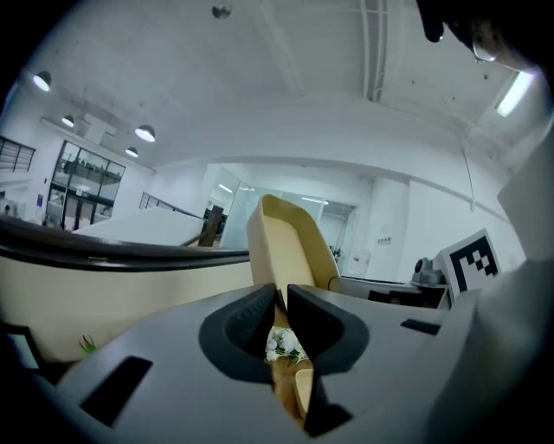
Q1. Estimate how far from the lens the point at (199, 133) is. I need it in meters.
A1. 2.724 m

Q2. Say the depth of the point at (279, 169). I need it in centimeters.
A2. 388.1 cm

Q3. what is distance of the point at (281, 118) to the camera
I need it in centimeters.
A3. 181.0 cm

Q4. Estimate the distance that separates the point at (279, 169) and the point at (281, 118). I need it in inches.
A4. 81.6 in

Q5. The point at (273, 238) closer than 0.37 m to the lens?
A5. yes

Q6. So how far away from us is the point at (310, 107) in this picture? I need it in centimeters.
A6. 165.8 cm

